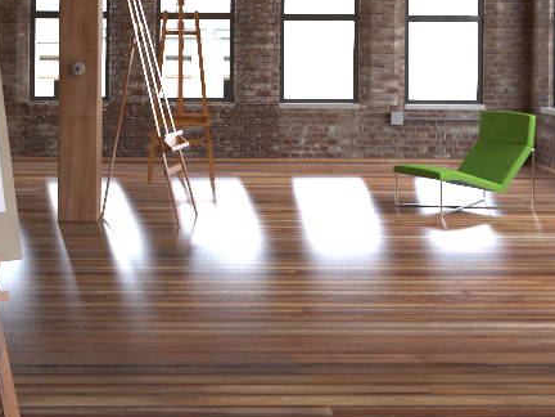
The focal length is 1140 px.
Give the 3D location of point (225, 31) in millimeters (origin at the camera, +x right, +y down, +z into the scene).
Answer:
(-617, -2087, 13347)

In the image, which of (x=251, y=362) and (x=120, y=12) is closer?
(x=251, y=362)

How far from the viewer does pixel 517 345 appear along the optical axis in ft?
16.7

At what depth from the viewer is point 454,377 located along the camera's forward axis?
4597mm

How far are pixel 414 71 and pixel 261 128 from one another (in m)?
1.95

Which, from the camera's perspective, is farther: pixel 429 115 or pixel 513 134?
pixel 429 115

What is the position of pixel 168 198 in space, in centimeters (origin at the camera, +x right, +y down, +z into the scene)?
(-94, -9, 994)

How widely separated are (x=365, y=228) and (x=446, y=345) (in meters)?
3.33

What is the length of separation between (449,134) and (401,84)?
814mm

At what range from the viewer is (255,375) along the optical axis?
15.1 ft

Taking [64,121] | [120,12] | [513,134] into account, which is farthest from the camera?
[120,12]

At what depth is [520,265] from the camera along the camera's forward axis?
6979 mm

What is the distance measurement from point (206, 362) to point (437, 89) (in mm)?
9244

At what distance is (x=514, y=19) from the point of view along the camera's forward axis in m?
13.3

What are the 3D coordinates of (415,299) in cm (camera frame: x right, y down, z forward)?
(72, 46, 601)

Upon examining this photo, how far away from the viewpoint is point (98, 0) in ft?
27.4

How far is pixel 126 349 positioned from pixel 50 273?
5.81 ft

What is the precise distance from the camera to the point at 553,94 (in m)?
12.9

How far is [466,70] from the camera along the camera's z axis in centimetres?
1351

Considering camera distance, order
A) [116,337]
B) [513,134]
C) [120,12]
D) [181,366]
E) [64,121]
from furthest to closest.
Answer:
[120,12], [513,134], [64,121], [116,337], [181,366]

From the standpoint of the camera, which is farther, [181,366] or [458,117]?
[458,117]

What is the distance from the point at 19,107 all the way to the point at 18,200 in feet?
12.2

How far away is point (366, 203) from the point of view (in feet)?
31.9
